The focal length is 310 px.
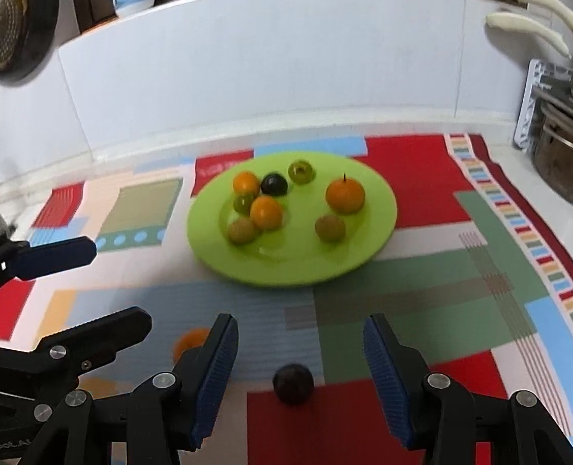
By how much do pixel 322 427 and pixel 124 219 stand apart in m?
0.34

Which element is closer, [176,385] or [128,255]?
[176,385]

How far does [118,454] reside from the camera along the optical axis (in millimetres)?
163

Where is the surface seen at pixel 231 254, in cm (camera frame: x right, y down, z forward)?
(-5.2, 2.0, 29.0)

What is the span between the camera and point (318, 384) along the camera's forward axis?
0.20 metres

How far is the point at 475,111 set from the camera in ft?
1.35

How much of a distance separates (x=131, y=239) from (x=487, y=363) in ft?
1.26

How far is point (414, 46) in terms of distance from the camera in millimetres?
352

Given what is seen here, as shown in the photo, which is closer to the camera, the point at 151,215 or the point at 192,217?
the point at 192,217

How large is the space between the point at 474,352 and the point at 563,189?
313mm

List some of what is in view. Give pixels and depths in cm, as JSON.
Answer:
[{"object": "dark plum", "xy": [294, 384], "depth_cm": 18.3}]

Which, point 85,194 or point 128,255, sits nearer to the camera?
point 128,255

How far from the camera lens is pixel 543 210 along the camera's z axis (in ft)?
1.00

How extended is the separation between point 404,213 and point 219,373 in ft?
0.94

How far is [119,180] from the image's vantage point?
43.5 cm

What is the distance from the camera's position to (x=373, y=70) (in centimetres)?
38.0

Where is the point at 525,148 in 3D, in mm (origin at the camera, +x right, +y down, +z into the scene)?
(411, -147, 410)

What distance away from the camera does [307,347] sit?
224 millimetres
